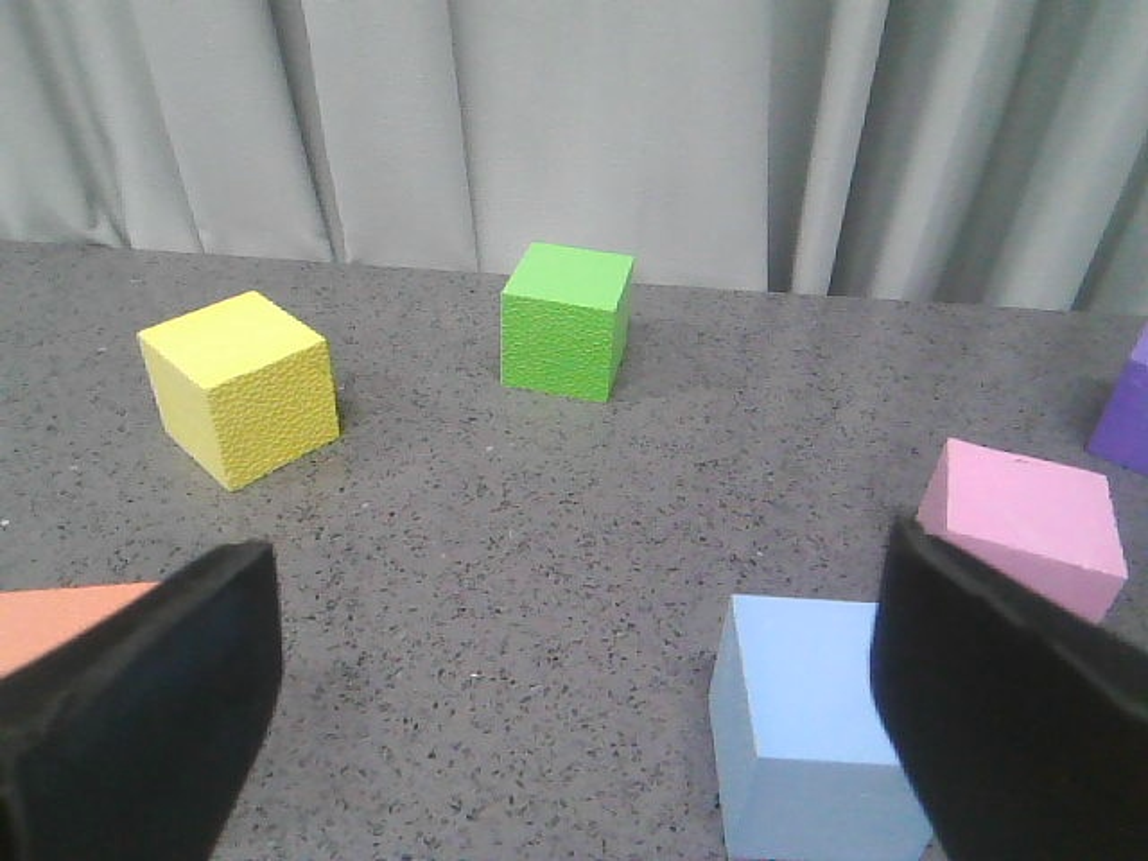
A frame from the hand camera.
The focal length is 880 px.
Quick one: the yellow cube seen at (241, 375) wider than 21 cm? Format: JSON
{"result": false}
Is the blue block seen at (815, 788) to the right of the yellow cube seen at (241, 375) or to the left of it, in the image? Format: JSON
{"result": "right"}
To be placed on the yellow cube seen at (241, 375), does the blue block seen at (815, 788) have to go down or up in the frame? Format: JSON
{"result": "up"}
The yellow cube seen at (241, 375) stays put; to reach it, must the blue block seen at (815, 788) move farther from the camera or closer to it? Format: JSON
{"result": "farther"}
